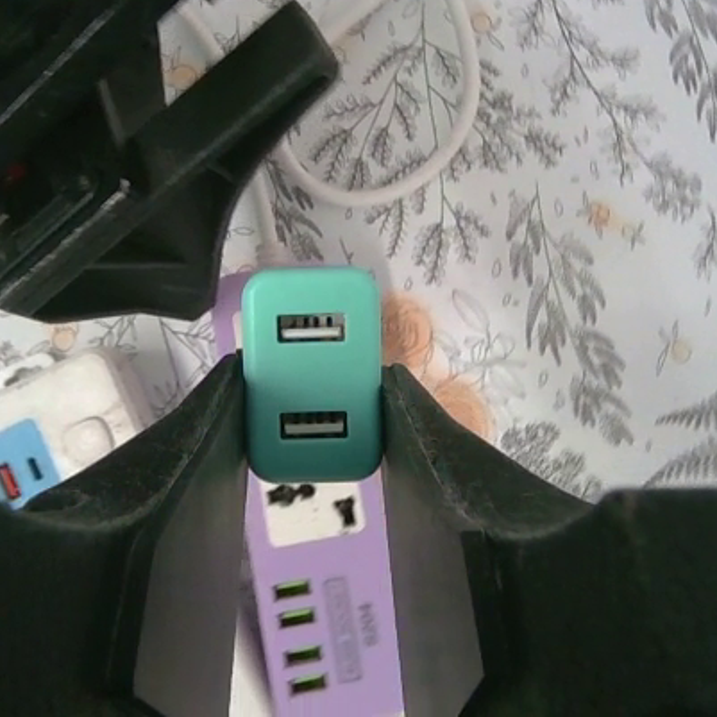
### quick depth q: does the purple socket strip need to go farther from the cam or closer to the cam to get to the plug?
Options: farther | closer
closer

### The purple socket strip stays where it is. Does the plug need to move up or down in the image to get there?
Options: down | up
down

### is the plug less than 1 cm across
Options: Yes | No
No

